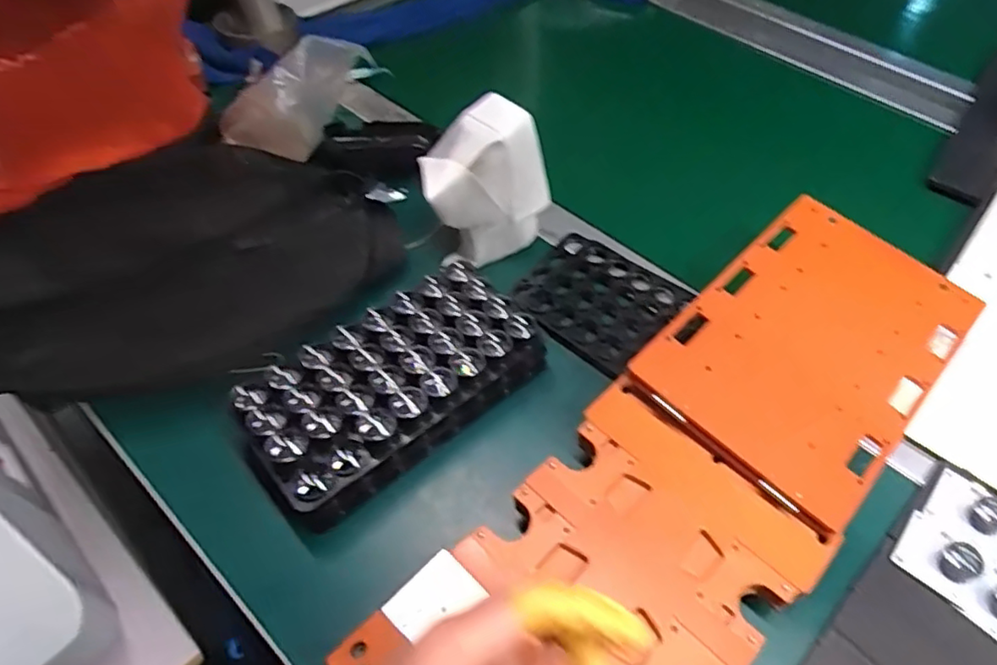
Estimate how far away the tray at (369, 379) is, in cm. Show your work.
Edge pixels: (262, 487), (512, 300)
Physical span ≈ 21.7 cm
Span in the image = √((512 - 262)² + (487 - 300)²) = 312 px
Focal length ≈ 620 px
Distance from the camera = focal length · physical span / span in the image = 620 · 21.7 / 312 = 43.1 cm
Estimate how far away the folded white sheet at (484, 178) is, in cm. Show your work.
Edge pixels: (455, 118), (533, 242)
Physical span ≈ 12.0 cm
Span in the image = √((533 - 455)² + (242 - 118)²) = 146 px
Distance from the camera = focal length · physical span / span in the image = 620 · 12.0 / 146 = 51.0 cm
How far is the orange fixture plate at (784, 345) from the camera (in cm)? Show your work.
Edge pixels: (930, 267), (772, 501)
Physical span ≈ 20.0 cm
Span in the image = √((930 - 772)² + (501 - 267)²) = 282 px
Distance from the camera = focal length · physical span / span in the image = 620 · 20.0 / 282 = 44.0 cm
